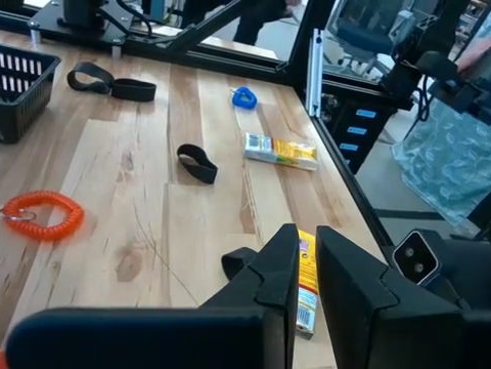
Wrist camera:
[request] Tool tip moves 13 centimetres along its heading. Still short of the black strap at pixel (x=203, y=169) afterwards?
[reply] Yep.
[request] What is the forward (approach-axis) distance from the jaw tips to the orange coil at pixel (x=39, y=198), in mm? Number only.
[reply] 159
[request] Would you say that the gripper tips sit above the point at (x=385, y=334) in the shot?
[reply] Yep.
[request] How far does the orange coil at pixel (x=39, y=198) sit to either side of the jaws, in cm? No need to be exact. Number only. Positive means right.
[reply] -21
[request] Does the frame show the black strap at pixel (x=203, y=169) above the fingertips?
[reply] Yep.
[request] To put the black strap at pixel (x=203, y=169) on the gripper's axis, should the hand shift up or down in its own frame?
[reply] down
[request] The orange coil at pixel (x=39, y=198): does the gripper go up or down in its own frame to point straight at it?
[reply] down
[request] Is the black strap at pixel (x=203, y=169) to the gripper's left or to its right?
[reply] left
